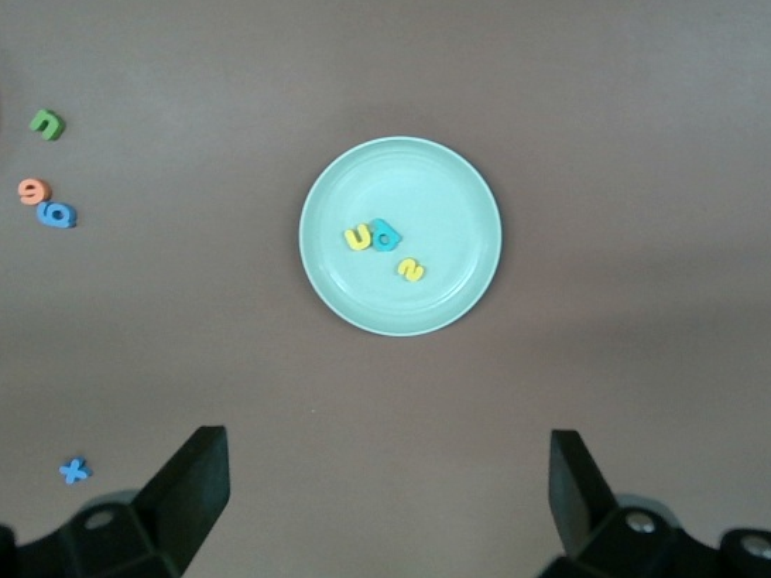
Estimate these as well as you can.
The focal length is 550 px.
Question: How wide does the blue plate measure?
Answer: Somewhere near 7.8 inches.

